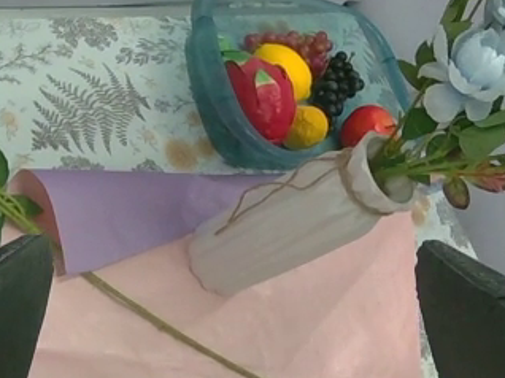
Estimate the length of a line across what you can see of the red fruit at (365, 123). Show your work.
Actual size ≈ 7.6 cm
Endpoints: (340, 131), (392, 115)
Size in the image = √((392 − 340)² + (131 − 115)²) = 54 px
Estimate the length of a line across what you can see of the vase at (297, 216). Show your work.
Actual size ≈ 7.8 cm
Endpoints: (279, 178), (316, 255)
Size in the image = √((316 − 279)² + (255 − 178)²) = 85 px
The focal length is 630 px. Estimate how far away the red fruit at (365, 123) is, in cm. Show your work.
Depth = focal length × actual size / size in the image = 630 × 7.6 / 54 = 88.7 cm
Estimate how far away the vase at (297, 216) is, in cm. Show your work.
Depth = focal length × actual size / size in the image = 630 × 7.8 / 85 = 57.8 cm
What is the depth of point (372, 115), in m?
0.861
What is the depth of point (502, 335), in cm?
10.1
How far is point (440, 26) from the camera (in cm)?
46.3
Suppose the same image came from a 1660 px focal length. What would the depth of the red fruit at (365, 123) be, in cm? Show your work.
Depth = focal length × actual size / size in the image = 1660 × 7.6 / 54 = 233.6 cm
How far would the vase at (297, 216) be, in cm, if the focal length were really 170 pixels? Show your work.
Depth = focal length × actual size / size in the image = 170 × 7.8 / 85 = 15.6 cm
